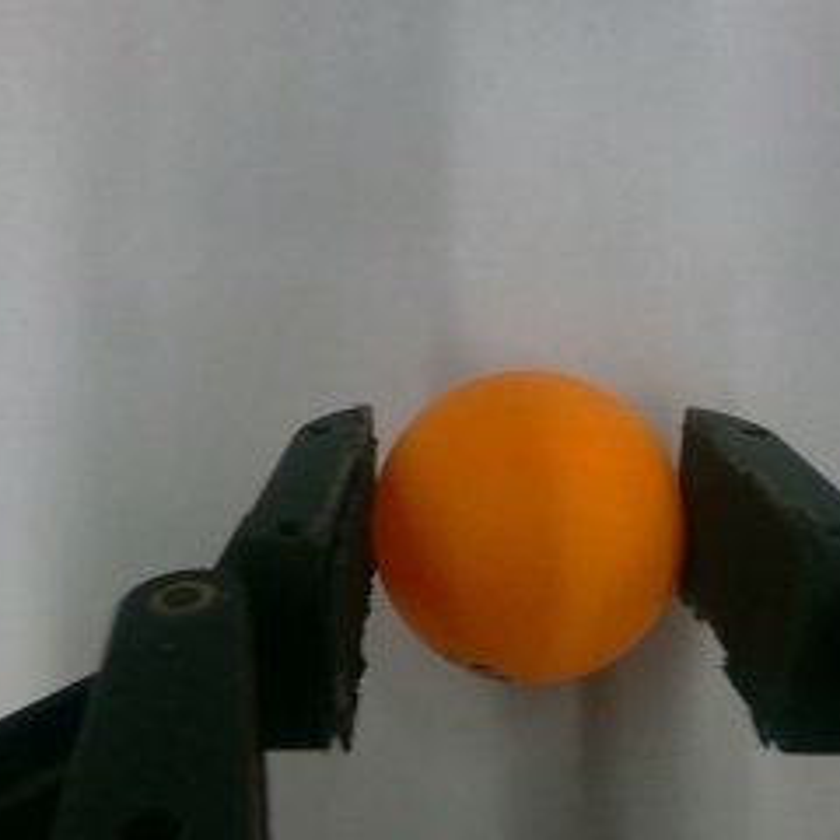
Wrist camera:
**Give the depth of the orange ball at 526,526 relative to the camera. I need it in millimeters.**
78 millimeters

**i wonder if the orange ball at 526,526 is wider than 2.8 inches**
No

